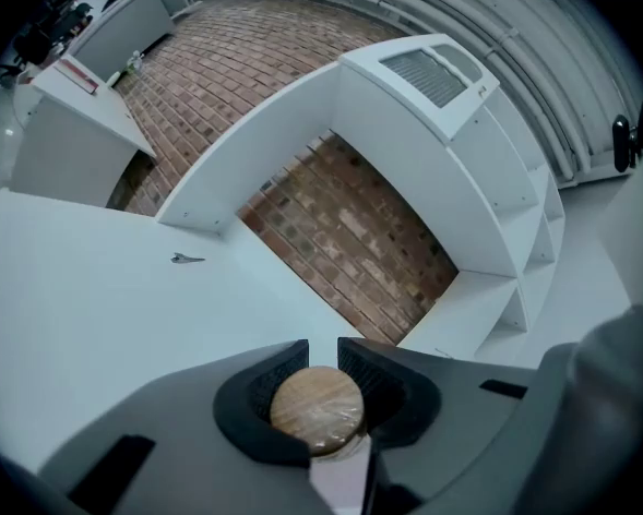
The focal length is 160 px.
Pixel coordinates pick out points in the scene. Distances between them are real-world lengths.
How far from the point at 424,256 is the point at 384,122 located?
487 millimetres

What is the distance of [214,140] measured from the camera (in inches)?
20.02

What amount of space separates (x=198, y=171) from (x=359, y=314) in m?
0.621

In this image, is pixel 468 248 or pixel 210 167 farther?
pixel 468 248

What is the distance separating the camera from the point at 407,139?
1.022 ft

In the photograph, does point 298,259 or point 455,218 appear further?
point 298,259

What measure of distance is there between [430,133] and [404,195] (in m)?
0.250

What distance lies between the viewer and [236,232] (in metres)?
0.460

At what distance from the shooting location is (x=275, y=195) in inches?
21.29

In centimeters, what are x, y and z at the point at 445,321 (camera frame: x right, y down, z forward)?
(38.7, 19.6, 42.2)

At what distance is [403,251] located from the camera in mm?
580

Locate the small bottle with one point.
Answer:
[317, 409]

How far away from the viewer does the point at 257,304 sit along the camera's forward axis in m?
0.336

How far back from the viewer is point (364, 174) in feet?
1.820

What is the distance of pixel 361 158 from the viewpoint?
551 mm

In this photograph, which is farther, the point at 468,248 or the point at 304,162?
the point at 304,162

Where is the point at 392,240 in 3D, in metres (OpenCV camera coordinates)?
(0.259, -0.062, 0.575)

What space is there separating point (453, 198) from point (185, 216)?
0.626 metres
